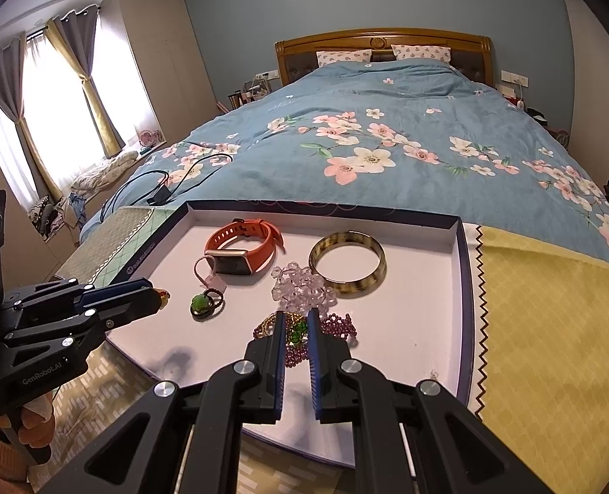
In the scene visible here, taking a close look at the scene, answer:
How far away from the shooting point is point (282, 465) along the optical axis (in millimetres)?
106

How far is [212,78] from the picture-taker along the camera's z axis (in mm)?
2286

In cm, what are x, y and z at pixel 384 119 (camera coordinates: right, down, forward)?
(24.9, -39.4, 69.4)

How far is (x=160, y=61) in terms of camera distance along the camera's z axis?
1.700m

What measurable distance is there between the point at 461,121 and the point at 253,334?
3.123 ft

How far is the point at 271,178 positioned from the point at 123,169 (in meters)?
2.013

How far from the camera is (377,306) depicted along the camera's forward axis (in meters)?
0.176

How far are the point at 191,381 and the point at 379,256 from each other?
0.577ft

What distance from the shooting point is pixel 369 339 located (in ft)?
0.520

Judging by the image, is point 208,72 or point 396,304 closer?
point 396,304

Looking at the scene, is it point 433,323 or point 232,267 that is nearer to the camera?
point 433,323

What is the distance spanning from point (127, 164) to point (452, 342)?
2452 mm

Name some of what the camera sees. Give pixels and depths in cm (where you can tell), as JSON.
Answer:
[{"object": "yellow cloth", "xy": [543, 300]}, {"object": "green stone", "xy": [202, 303], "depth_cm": 19.4}]

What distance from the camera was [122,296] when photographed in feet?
0.414

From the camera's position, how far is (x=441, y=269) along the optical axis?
18.6cm

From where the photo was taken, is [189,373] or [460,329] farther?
[189,373]

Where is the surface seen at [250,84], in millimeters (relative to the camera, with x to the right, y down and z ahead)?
(-527, -1663, 2182)

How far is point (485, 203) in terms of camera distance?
0.347 meters
